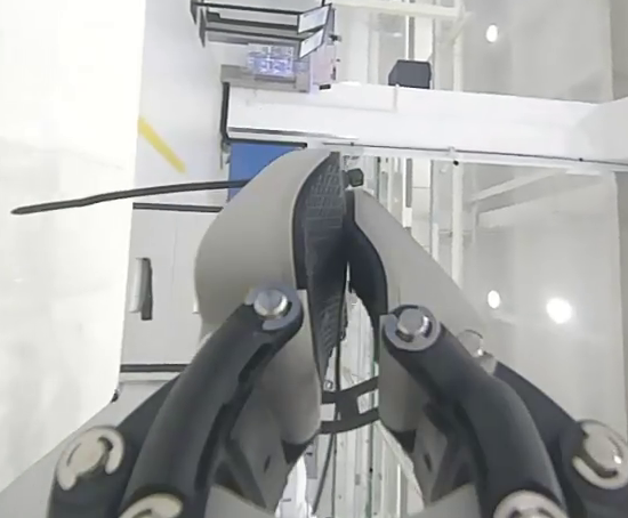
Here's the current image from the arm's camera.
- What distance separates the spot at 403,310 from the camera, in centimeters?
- It's about 9.0 cm away.
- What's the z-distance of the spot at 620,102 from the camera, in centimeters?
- Its depth is about 321.8 cm.
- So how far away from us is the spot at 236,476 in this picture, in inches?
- Close to 3.2 in.
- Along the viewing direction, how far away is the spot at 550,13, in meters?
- About 3.799 m.
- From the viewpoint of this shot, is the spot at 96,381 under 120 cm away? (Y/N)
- Y
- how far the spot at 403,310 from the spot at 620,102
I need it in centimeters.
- Around 391.9 cm.
